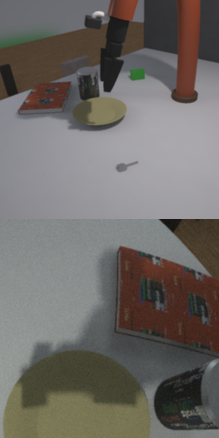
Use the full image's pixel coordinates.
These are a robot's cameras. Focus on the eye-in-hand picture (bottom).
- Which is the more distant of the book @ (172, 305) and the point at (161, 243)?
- The more distant is the point at (161, 243).
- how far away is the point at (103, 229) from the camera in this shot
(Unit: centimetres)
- About 41.2 cm.
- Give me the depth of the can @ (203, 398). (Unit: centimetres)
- Depth: 21.2 cm.
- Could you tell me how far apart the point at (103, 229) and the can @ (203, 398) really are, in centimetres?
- 33.2 cm
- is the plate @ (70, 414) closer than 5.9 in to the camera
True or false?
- False
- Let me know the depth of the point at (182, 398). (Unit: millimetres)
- I'd estimate 244 mm.
